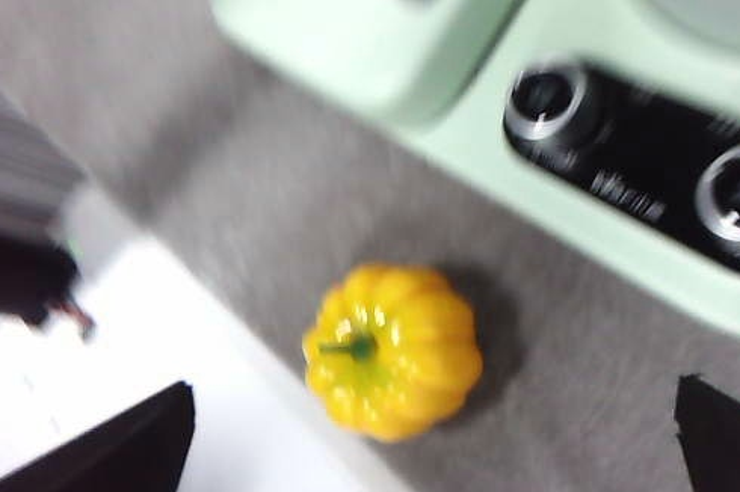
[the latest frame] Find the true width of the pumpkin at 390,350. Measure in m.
0.080 metres.
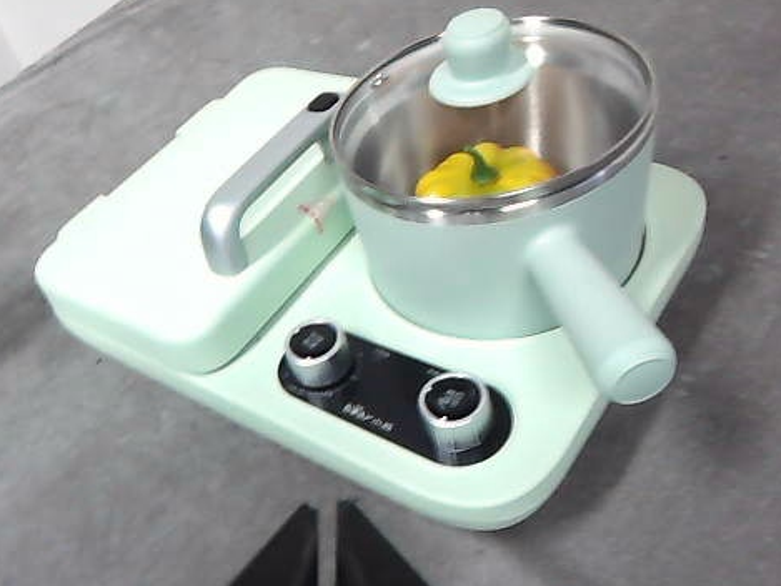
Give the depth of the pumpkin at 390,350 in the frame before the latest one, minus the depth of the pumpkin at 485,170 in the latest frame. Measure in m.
-0.099 metres.
